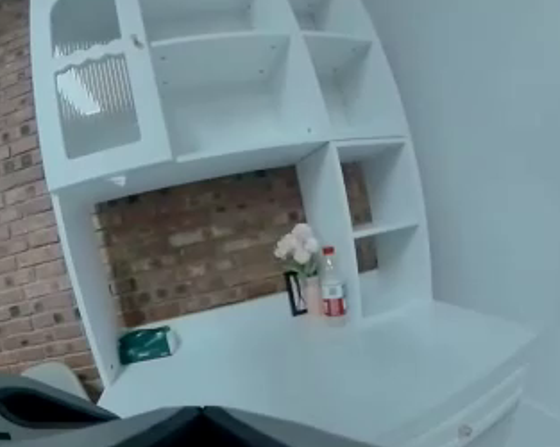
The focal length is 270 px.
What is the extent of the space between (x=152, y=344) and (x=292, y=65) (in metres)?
0.932

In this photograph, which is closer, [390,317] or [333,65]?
[390,317]

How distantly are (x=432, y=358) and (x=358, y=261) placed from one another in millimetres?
599

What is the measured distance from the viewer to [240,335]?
0.795 m

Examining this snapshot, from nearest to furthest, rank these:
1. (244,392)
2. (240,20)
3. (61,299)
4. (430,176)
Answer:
(244,392) < (61,299) < (240,20) < (430,176)

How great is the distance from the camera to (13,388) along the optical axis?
8.8 centimetres

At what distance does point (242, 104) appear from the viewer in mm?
922

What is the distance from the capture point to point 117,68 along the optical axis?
1.848 ft

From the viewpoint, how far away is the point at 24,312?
64.6 centimetres

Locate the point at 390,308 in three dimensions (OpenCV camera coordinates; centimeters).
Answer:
(36.5, 26.0, 84.9)

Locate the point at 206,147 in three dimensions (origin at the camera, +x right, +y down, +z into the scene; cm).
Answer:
(-23.3, -25.7, 86.6)

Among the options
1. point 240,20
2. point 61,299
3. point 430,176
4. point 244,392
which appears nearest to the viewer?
point 244,392

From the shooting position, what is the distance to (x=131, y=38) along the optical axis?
0.560m

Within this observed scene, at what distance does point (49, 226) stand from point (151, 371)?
2.058 feet

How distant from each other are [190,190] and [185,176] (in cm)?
16.3

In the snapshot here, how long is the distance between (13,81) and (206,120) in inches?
31.64

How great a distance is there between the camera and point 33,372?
0.560 m

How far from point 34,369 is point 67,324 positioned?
7.93 inches

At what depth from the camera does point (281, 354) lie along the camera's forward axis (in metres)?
0.645

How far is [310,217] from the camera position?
0.937 meters

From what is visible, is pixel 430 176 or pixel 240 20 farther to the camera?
pixel 430 176

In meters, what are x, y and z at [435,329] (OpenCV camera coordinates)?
(0.417, 0.257, 0.657)

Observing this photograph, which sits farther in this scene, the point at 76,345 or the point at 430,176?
the point at 430,176
